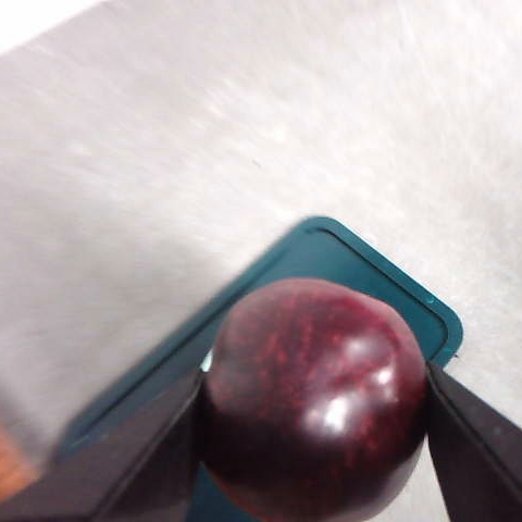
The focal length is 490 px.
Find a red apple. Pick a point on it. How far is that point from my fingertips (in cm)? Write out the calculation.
Where the fingertips would meet: at (321, 380), depth ≈ 12.3 cm
Red apple: at (314, 388), depth ≈ 9.6 cm
Forward = object depth − fingertip depth = 9.6 − 12.3 = -2.7 cm
Right of the fingertips ≈ -0.1 cm
Down from the fingertips ≈ -0.5 cm
Total distance = √(forward² + right² + down²) = √((-2.7)² + (-0.1)² + (-0.5)²) = 2.7 cm
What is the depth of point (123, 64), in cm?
50.7
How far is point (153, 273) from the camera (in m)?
0.40
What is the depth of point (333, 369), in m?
0.10
